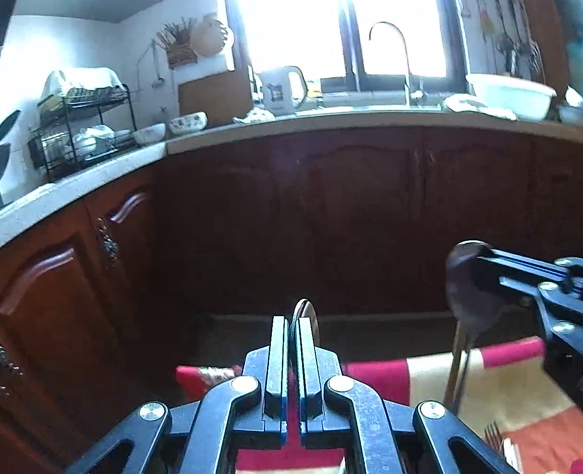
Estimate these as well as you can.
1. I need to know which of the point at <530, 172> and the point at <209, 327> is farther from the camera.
point at <209, 327>
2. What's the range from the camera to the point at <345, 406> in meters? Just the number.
0.069
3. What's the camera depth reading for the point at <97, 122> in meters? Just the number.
1.148
